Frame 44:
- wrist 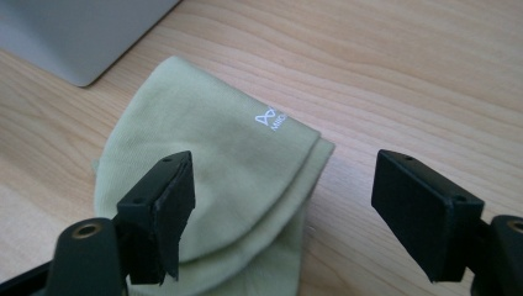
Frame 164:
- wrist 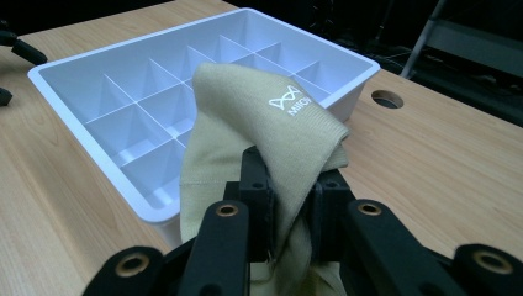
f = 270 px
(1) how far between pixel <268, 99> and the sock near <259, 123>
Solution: 0.9 cm
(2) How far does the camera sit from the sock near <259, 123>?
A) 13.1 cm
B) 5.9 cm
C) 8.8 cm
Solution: C) 8.8 cm
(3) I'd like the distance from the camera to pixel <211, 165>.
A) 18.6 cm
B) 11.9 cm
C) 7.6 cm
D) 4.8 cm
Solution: B) 11.9 cm
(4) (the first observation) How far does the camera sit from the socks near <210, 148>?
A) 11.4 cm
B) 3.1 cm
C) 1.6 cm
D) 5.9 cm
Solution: A) 11.4 cm
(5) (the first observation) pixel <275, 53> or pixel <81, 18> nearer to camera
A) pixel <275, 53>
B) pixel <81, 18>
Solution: B) pixel <81, 18>
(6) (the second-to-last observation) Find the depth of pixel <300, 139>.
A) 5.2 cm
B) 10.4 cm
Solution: B) 10.4 cm
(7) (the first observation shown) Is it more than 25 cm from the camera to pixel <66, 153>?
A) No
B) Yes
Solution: A) No
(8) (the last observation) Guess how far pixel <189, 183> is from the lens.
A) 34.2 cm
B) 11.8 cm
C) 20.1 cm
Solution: B) 11.8 cm
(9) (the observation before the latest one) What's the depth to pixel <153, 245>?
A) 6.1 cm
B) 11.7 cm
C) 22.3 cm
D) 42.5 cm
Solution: A) 6.1 cm
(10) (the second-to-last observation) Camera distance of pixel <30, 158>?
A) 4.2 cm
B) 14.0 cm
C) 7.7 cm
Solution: B) 14.0 cm
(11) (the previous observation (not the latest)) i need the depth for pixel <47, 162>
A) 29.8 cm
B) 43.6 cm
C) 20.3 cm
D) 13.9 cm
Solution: D) 13.9 cm
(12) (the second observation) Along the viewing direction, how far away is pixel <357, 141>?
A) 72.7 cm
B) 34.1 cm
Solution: B) 34.1 cm
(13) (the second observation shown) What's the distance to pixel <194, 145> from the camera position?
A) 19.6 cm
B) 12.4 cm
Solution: B) 12.4 cm
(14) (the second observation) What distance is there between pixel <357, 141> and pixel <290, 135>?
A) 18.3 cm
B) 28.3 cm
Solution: B) 28.3 cm
